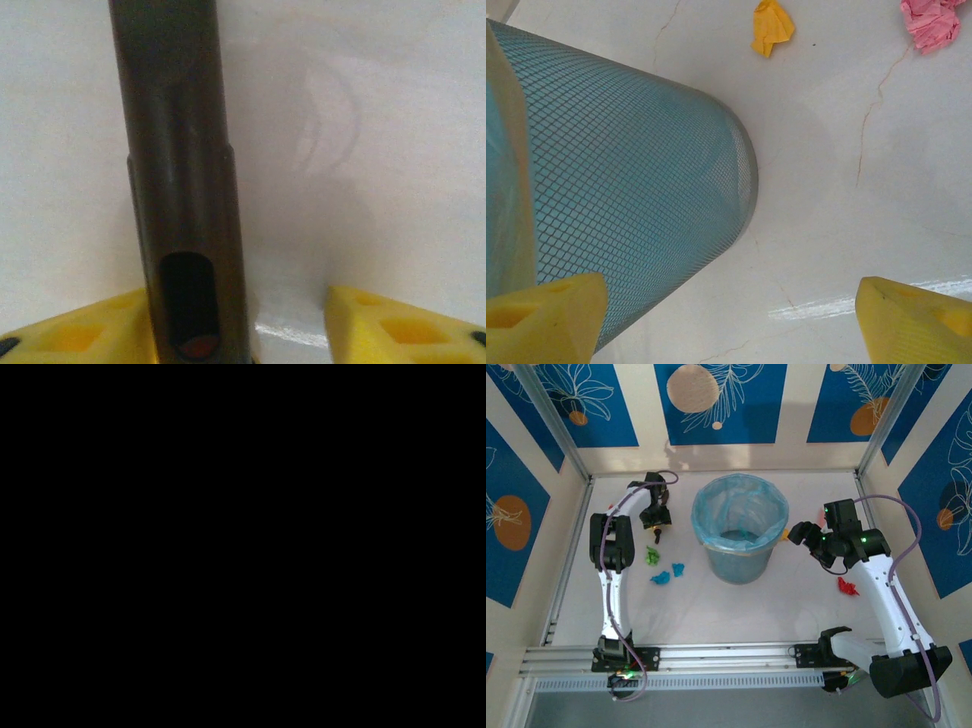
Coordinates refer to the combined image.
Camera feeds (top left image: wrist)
Can you measure the dark brown tube located at [181, 193] to the point at [125, 268]? (in metres) No need to be exact. 0.04
How much farther than the point at [232, 231] is the point at [53, 244] from the camera? (in metres) No need to be exact. 0.02
Estimate the distance that separates the point at [53, 244] and the point at [175, 57]. (in metres) No need to be exact. 0.07
I need the actual distance from the point at [232, 231] to the point at [122, 215], not the on-screen one. (in metres) No need to be exact. 0.04
how much deeper in the frame is the point at [33, 210] than the point at [175, 57]
(in metres) No need to be exact. 0.03
How far is the point at [33, 210] located from the point at [412, 19]? (in metres) No need to be exact. 0.11
How far back from the lens is the point at [125, 268]? (in metres) No need to be exact. 0.09
